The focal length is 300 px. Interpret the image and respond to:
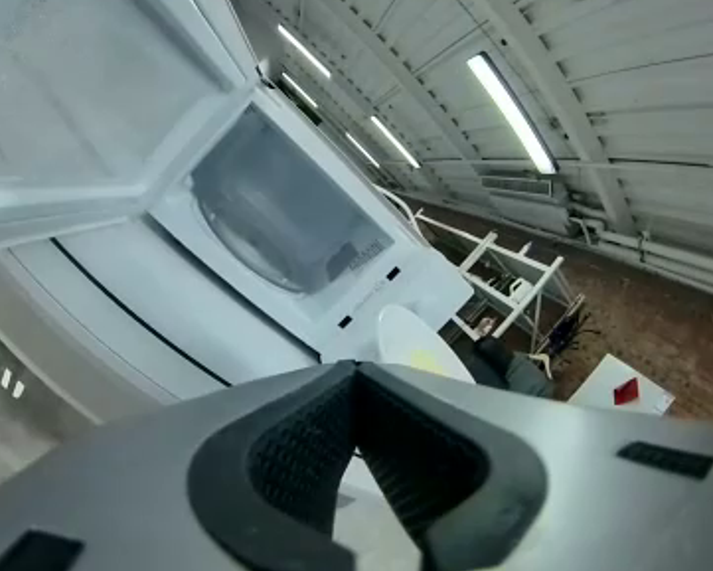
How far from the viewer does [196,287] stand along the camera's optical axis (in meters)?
0.35

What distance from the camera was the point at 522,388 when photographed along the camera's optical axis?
1911mm

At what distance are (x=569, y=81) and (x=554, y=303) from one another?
1.86m

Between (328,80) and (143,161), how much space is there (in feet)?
13.66

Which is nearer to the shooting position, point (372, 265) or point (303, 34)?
point (372, 265)

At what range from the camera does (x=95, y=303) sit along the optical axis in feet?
0.69

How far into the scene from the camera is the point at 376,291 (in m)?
0.44

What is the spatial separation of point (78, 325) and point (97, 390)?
55mm

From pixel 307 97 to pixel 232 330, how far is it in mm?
4149

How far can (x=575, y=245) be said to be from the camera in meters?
2.75

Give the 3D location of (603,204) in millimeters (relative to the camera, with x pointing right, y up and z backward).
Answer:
(2335, 650, -2278)

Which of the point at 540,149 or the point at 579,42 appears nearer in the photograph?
the point at 579,42

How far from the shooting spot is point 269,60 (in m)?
3.18

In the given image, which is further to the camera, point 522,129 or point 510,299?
point 510,299

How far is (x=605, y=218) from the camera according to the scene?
2.29m

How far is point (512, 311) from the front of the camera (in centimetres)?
234.6

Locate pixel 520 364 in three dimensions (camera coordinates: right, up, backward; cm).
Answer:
(108.9, -56.3, -189.9)
